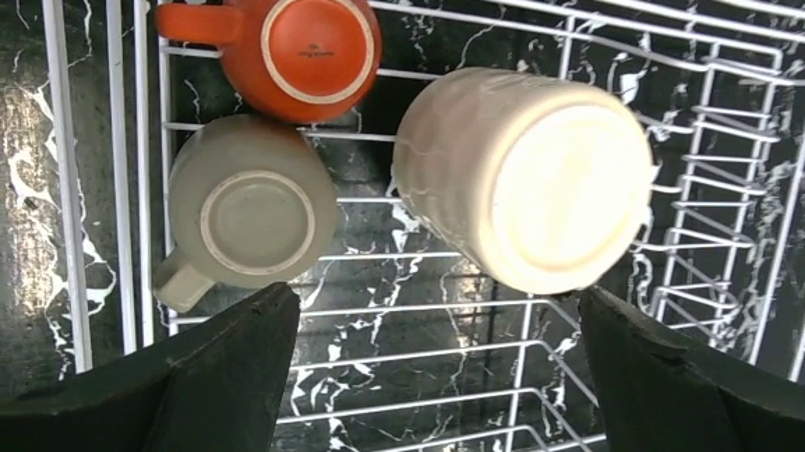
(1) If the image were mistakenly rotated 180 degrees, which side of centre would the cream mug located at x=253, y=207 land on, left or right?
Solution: right
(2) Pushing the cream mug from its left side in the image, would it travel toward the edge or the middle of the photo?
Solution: the middle
